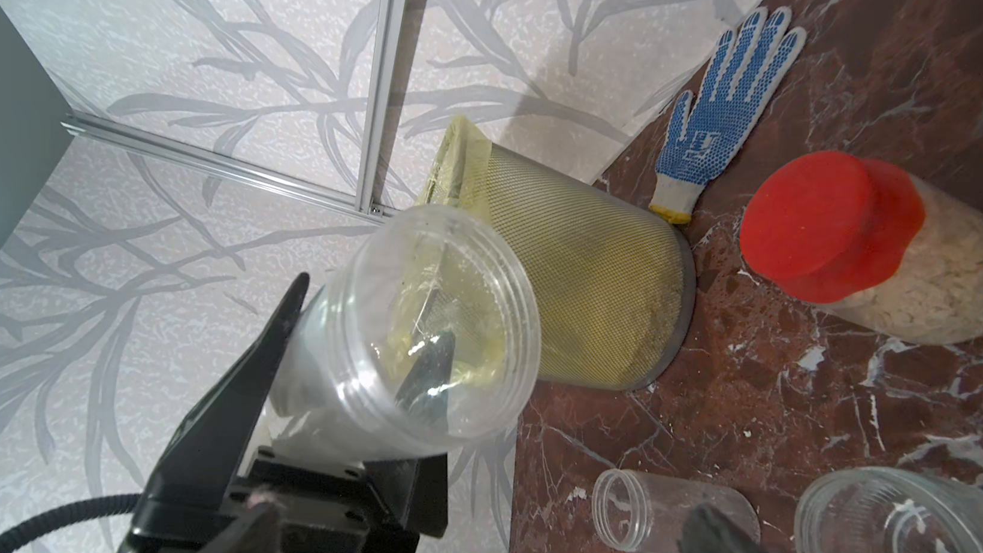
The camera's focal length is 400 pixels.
> Compute the x-y correction (gripper frame, no approach) needed to point the gripper at the red-capped jar. Measure in cm. Use signs: + is right and down.
[17.4, -2.5]
> If we only count the gripper's forward direction, how far is the red-capped jar from the fingertips, in cm?
11.4
